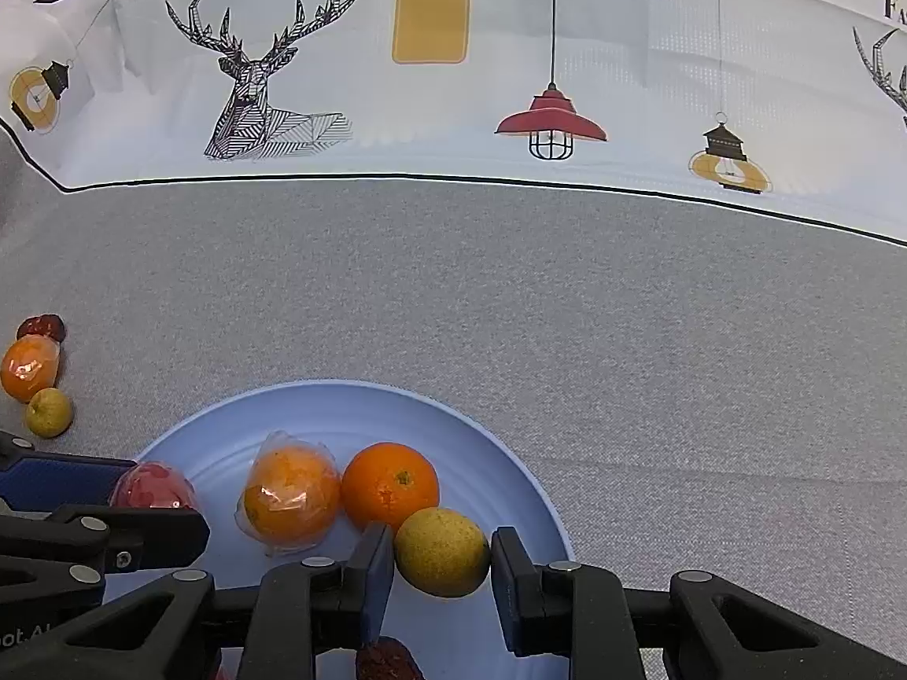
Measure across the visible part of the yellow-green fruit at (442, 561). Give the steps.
Actual size ≈ 2.2 cm
Endpoints: (442, 508), (442, 597)
Size in pixels = 597 - 508 = 89 px
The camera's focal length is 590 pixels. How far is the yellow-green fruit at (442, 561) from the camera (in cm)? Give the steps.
Depth = focal length * actual size / size in pixels = 590 * 2.2 / 89 = 14.6 cm
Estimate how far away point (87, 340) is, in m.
0.311
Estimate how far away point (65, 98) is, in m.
0.406
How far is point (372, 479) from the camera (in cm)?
21.5
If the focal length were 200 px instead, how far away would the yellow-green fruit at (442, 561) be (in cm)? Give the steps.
Depth = focal length * actual size / size in pixels = 200 * 2.2 / 89 = 4.9 cm
